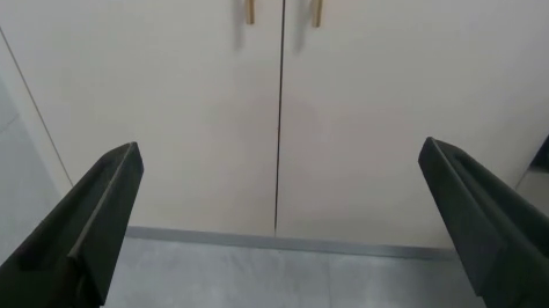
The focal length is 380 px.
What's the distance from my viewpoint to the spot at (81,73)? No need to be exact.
The range from the camera to the spot at (81,73) is 0.56 m.
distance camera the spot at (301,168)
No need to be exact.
The camera is separated from the spot at (301,168) by 0.65 m.
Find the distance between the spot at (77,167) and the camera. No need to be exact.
The estimated depth of the spot at (77,167) from the camera is 0.68 m.
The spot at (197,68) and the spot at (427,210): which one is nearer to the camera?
Of the spot at (197,68) and the spot at (427,210), the camera is closer to the spot at (197,68).
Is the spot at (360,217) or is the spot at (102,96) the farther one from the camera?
Seen from the camera, of the spot at (360,217) and the spot at (102,96) the further one is the spot at (360,217).
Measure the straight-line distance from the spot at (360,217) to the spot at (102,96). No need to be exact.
The straight-line distance between the spot at (360,217) and the spot at (102,96) is 0.51 m.
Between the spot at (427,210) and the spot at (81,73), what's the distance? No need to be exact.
Measured point to point, the spot at (427,210) and the spot at (81,73) are 0.63 m apart.
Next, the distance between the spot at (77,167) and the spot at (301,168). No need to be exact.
The vector from the spot at (77,167) to the spot at (301,168) has a length of 0.42 m.
